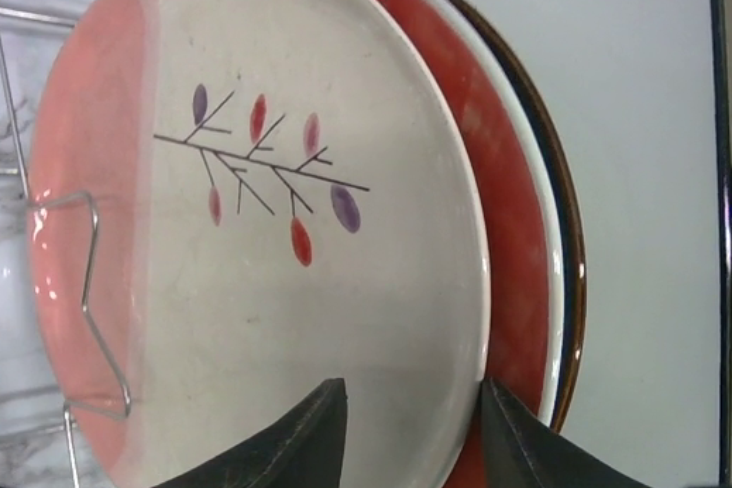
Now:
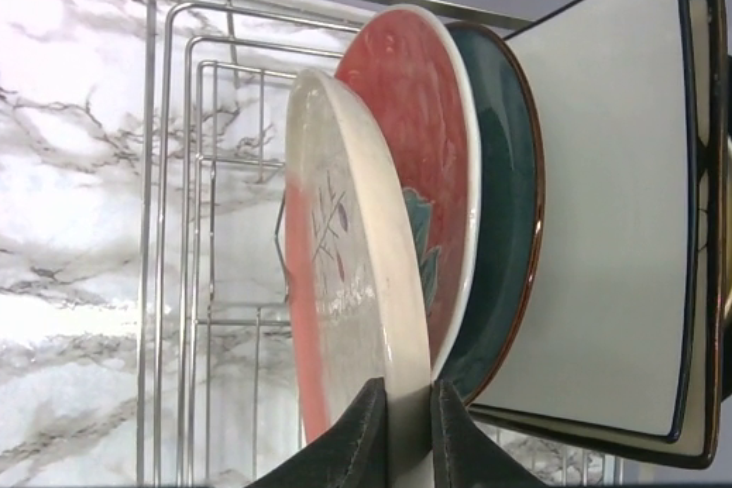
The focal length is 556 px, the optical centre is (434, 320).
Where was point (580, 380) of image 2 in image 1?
hidden
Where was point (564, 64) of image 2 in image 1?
[518, 36]
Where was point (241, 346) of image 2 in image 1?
[40, 454]
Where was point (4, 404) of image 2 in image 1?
out of view
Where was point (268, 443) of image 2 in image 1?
out of view
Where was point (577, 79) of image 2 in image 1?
[540, 61]
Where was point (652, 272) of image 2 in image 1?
[667, 336]
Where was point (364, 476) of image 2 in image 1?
on the gripper
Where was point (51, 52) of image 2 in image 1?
out of view
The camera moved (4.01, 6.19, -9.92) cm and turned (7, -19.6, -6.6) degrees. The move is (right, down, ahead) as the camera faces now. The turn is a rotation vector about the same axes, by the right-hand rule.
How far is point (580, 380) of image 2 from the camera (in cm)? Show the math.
Match in image 1: hidden, so can't triangulate
Estimated depth ≈ 28.0 cm
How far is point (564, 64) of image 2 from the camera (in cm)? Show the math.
Match in image 1: (518, 36)
Lens distortion: small
Corrected for the turn = (518, 36) rotated by (-7, 19.6, 6.6) degrees = (753, 111)
Disparity in x = 753 − 564 = 189 px
Pixels from centre = 753 − 434 = 319 px
Depth = (focal length × move right − pixels from centre × move ahead) / disparity = (556 × 4.01 − 319 × (-9.92)) / 189 = (2229.56 − (-3164.48)) / 189 = 5394.04 / 189 = 28.5 cm
